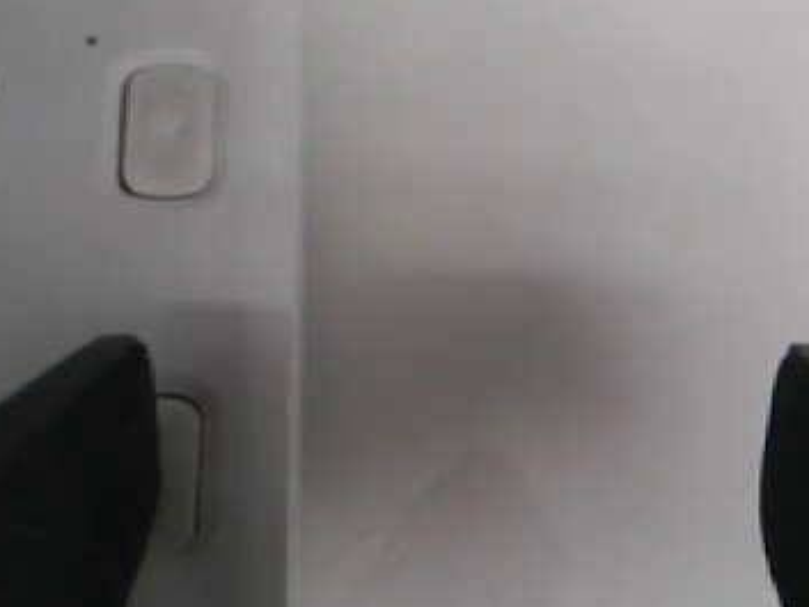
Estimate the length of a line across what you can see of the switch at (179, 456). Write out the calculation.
True size ≈ 1.6 cm
Endpoints: (176, 553), (181, 395)
Apparent size = sqrt((181 - 176)^2 + (553 - 395)^2) = 158 px
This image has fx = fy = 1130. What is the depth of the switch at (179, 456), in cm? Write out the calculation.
Distance from the camera = focal length * true size / apparent size = 1130 * 1.6 / 158 = 11.4 cm
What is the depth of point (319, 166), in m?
0.165
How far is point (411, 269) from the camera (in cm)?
16.1
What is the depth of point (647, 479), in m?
0.155
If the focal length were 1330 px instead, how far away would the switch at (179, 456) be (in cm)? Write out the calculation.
Distance from the camera = focal length * true size / apparent size = 1330 * 1.6 / 158 = 13.5 cm
